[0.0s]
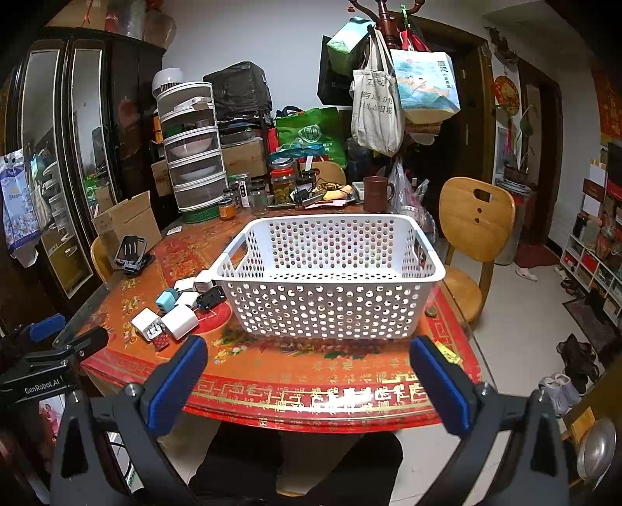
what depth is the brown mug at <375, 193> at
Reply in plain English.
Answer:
The picture puts the brown mug at <375, 193> at a depth of 78.4cm.
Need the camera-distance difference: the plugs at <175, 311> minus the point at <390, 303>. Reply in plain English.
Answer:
Measured from the camera, the plugs at <175, 311> sit behind the point at <390, 303> by 10.3cm.
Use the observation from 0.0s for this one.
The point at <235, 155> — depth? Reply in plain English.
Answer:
The distance from the camera to the point at <235, 155> is 119.6cm.
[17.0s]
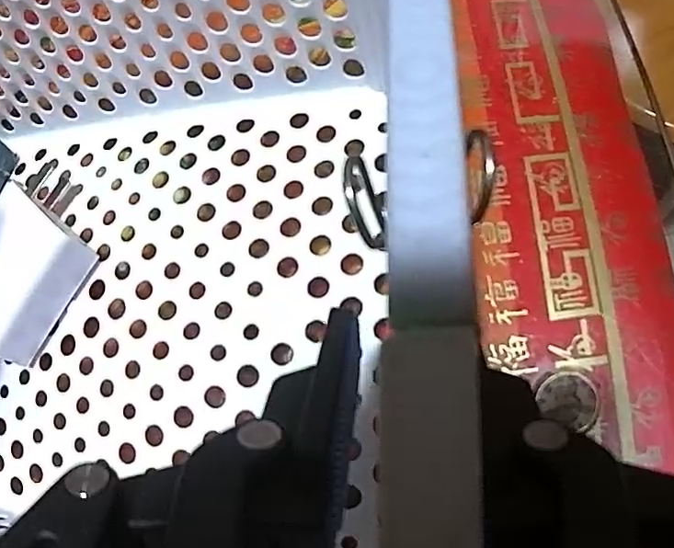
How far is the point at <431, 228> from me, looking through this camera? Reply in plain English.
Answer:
Seen from the camera, the point at <431, 228> lies at a depth of 7.2cm.
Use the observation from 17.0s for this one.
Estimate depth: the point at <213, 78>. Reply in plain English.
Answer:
The point at <213, 78> lies at roughly 23.6cm from the camera.
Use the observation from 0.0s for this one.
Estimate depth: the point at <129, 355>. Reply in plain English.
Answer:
From the lens, the point at <129, 355> is about 35.1cm away.
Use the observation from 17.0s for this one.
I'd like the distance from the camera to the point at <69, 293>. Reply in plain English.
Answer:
From the lens, the point at <69, 293> is about 22.5cm away.
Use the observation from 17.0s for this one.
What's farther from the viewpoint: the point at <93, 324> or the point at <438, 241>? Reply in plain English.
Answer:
Between the point at <93, 324> and the point at <438, 241>, the greater distance from the camera belongs to the point at <93, 324>.
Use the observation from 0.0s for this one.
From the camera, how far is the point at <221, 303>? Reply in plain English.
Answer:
Seen from the camera, the point at <221, 303> lies at a depth of 47.2cm.
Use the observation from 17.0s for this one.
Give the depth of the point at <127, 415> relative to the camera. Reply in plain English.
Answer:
Looking through the camera, the point at <127, 415> is about 21.2cm away.
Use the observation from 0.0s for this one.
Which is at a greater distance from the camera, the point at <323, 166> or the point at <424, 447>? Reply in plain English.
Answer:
Comparing how far the point at <323, 166> and the point at <424, 447> are from the camera, the farther is the point at <323, 166>.
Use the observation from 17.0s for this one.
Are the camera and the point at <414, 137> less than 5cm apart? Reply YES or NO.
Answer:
NO
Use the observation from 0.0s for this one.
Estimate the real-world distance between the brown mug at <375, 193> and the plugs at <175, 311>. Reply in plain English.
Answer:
Taking depth into account, the brown mug at <375, 193> and the plugs at <175, 311> are 71.0cm apart.
